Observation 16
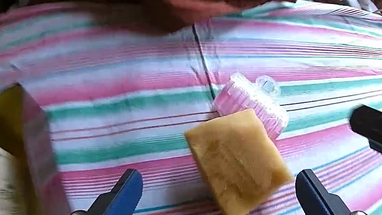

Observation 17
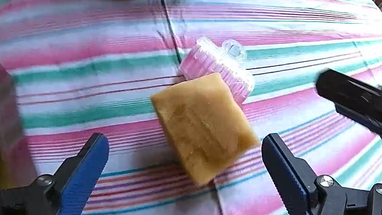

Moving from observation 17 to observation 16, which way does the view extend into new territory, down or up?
up

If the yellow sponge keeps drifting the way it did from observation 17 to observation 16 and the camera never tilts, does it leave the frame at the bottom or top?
bottom

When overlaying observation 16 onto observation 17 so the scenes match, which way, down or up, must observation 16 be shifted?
up

